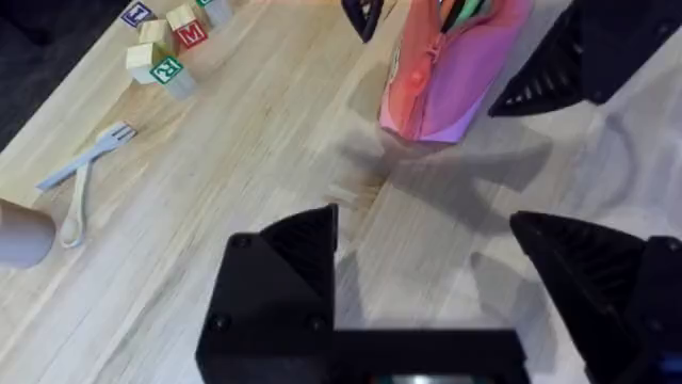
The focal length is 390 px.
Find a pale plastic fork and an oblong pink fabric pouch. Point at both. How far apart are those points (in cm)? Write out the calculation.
Pale plastic fork: at (119, 133), depth ≈ 40.8 cm
Oblong pink fabric pouch: at (449, 63), depth ≈ 30.2 cm
Offset in the image plane ≈ 31.8 cm
Depth offset = 40.8 − 30.2 = 10.6 cm
Total distance = √(offset in the image plane² + depth offset²) = √(31.8² + 10.6²) = 33.5 cm
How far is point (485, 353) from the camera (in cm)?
9.5
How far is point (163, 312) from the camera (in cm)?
34.6
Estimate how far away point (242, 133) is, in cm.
40.1
